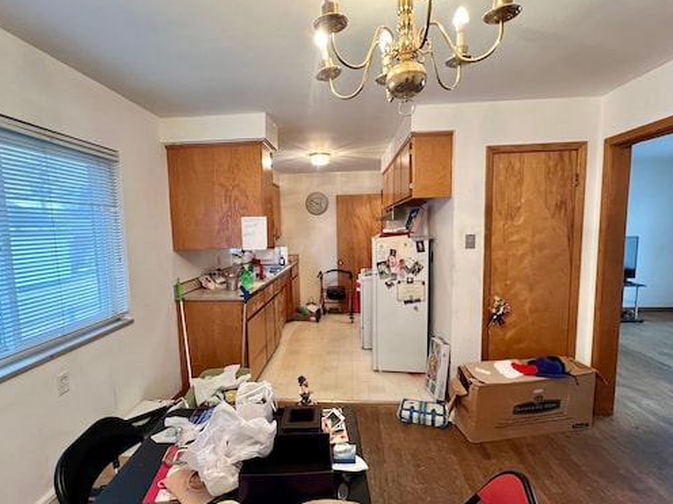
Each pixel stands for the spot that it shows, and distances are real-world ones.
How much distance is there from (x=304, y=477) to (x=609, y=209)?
9.31 ft

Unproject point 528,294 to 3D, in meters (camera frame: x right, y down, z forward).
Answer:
(1.53, 0.35, 2.78)

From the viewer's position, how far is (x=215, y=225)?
2.94 metres

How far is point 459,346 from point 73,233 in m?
2.86

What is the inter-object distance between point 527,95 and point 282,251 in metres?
3.68

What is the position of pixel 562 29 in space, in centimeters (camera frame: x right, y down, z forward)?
(108, -107, 173)

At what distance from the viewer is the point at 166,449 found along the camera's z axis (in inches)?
47.5

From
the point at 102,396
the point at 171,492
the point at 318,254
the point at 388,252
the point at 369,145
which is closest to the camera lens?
the point at 171,492

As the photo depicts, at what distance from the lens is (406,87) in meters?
1.08

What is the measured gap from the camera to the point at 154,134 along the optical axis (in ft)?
8.96

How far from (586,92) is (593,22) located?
108 cm

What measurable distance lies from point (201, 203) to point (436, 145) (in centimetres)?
203

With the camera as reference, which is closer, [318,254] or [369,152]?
[369,152]

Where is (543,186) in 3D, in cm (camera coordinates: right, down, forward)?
(158, -50, 271)

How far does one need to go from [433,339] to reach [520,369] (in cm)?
78

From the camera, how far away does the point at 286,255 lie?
5.46 m

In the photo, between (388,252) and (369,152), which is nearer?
(388,252)

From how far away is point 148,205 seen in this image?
8.57 feet

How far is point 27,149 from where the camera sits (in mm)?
1662

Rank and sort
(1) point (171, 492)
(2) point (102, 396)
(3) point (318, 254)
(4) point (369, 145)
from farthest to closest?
(3) point (318, 254), (4) point (369, 145), (2) point (102, 396), (1) point (171, 492)

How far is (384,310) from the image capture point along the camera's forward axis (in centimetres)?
335

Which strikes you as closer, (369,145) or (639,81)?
(639,81)

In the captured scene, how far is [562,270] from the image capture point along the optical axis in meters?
2.76
